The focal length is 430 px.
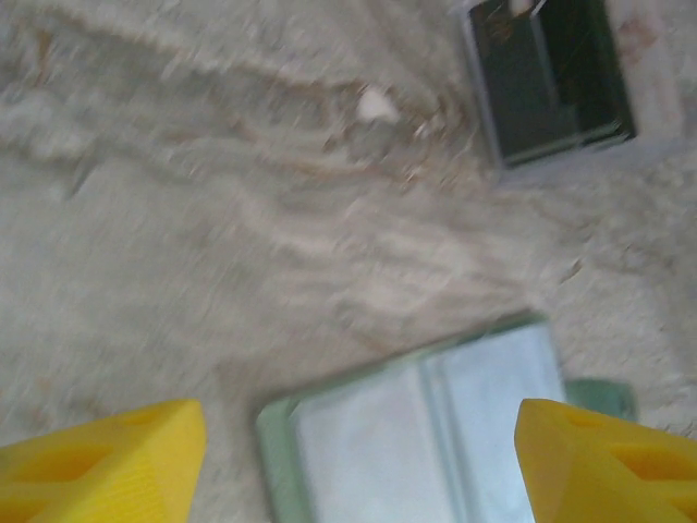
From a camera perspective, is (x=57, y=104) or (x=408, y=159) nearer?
(x=57, y=104)

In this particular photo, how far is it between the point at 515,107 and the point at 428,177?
0.199ft

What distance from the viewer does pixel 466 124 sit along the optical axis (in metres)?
0.23

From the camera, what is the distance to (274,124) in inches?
7.16

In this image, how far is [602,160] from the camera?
22.2cm

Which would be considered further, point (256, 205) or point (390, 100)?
point (390, 100)

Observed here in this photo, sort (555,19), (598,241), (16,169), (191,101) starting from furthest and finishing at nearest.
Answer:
(598,241), (555,19), (191,101), (16,169)

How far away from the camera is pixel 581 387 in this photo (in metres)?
0.23

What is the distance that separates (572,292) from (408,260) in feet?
0.37

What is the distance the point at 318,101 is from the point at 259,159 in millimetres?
41

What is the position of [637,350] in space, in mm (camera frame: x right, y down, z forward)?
(179, 55, 266)

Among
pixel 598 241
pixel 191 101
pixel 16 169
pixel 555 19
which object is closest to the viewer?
pixel 16 169

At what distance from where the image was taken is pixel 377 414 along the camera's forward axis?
0.593 ft

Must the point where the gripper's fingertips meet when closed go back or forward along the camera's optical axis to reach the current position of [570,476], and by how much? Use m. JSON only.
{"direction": "back", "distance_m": 0.022}

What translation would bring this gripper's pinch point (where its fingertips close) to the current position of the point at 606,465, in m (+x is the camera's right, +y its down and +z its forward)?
(0.036, -0.005, -0.031)

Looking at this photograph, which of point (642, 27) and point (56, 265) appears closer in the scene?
point (56, 265)

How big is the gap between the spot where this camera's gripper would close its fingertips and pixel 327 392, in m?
0.08

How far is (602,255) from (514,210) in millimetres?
76

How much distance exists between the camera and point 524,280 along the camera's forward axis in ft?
0.76

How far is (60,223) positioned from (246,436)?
0.10 metres

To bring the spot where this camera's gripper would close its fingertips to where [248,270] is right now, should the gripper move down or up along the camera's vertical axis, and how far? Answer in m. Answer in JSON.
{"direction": "up", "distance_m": 0.032}

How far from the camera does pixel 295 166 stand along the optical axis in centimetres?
18.3

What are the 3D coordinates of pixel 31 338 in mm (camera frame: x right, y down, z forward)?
(-102, 24, 134)

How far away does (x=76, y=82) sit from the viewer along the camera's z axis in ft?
0.49

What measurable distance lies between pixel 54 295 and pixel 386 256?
0.13m

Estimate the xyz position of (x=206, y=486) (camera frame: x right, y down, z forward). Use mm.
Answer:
(-52, 79, 149)

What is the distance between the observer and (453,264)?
0.697 ft
